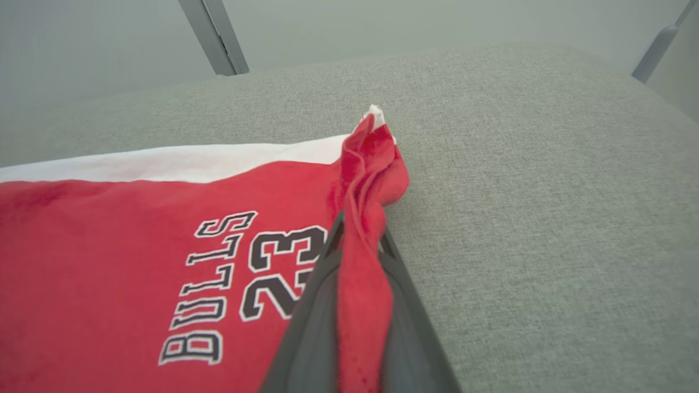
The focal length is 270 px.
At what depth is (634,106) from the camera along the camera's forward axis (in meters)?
0.204

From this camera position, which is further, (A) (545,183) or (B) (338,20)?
(B) (338,20)

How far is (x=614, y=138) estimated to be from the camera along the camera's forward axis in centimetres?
18.0

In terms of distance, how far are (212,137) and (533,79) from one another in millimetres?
278

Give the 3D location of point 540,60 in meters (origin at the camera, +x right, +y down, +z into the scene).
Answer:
(0.187, -0.131, 0.258)

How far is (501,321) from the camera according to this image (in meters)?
0.117

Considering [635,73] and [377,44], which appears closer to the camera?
[377,44]

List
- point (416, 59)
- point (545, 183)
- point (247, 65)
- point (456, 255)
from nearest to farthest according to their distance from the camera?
point (456, 255)
point (545, 183)
point (416, 59)
point (247, 65)

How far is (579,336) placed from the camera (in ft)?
0.362

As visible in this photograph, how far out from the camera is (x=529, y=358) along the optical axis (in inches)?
4.23

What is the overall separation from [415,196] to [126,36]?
2.193 feet

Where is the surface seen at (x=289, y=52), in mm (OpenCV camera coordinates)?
(-125, -297, 559)

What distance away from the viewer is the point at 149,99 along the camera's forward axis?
10.97 inches

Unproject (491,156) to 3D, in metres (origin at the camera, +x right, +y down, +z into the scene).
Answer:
(0.094, -0.025, 0.177)

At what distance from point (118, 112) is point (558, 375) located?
0.387 meters

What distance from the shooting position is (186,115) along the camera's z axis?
24.2 cm

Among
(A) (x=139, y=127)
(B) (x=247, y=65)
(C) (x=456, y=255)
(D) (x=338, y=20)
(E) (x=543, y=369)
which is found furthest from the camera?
(B) (x=247, y=65)

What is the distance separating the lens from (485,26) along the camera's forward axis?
0.542m

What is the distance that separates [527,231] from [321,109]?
17.0cm

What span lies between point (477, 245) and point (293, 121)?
161 millimetres

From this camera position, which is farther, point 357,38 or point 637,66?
point 637,66

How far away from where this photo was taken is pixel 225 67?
0.577 metres

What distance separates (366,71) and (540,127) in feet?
0.524
